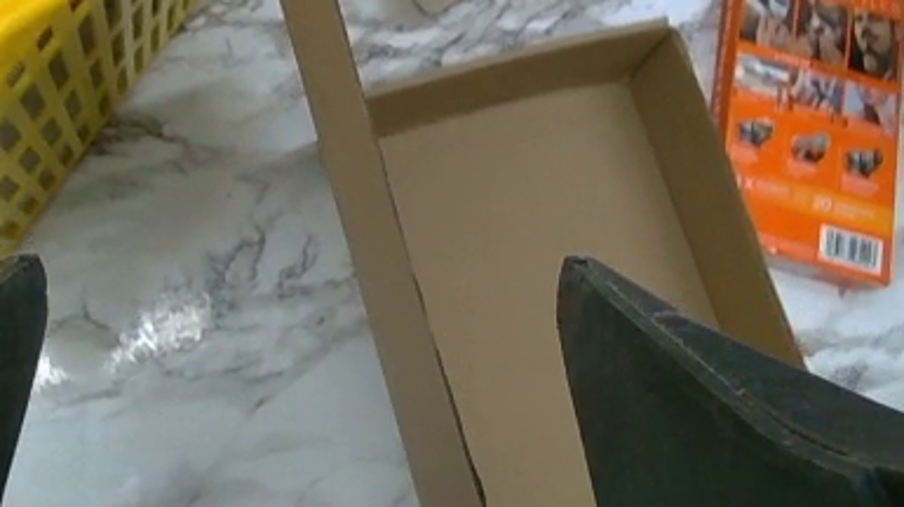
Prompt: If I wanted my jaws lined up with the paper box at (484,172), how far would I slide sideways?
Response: Maybe 8.6 cm to the right.

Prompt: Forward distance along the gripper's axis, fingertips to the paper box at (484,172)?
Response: That'd be 23.1 cm.

